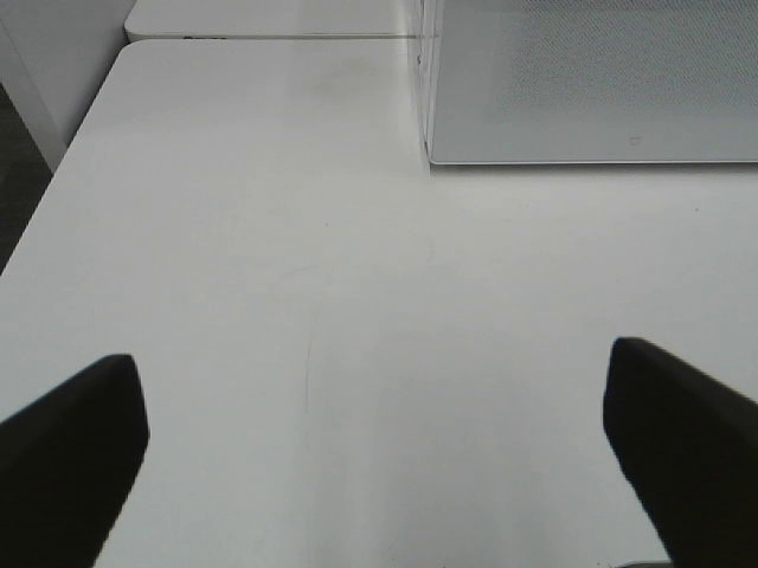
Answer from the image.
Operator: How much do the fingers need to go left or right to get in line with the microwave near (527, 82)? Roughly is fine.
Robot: The horizontal offset in the image from the tool tip to the microwave near (527, 82) is 12 cm right.
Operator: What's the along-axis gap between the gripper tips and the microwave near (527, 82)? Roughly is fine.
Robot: Ignoring sideways offset, the microwave near (527, 82) is ahead of the fingertips along the gripper's pointing direction by 37 cm.
